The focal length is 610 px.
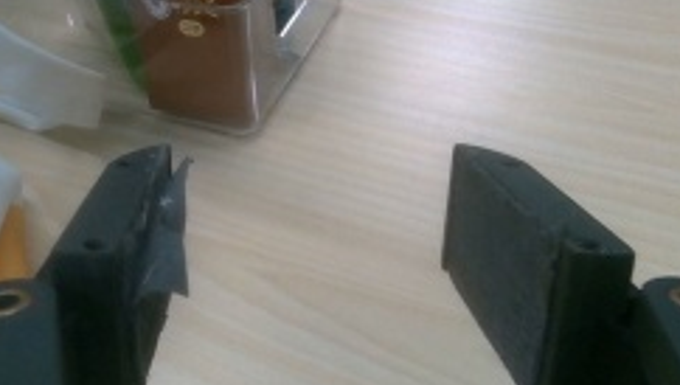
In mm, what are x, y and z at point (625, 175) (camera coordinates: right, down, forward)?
(129, -8, 300)

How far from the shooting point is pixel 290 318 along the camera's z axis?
24.0cm

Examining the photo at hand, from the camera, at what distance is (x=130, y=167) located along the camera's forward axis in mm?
92

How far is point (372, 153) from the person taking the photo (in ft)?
1.000

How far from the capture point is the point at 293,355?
0.230 metres

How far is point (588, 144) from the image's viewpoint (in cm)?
31.3

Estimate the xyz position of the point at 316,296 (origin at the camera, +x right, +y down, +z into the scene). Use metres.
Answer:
(-0.010, 0.041, 0.248)

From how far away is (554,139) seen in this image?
31.5 centimetres

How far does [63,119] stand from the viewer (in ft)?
0.860

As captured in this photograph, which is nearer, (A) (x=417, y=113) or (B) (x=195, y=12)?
(B) (x=195, y=12)

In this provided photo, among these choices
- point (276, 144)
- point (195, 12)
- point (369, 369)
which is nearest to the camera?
point (369, 369)

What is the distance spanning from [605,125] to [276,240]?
178 millimetres

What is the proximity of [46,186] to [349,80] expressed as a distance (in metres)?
0.172

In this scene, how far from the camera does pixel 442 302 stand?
249 millimetres

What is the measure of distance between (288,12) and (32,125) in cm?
14.9

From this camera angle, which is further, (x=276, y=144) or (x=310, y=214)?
(x=276, y=144)

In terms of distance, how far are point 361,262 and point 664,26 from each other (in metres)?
0.259
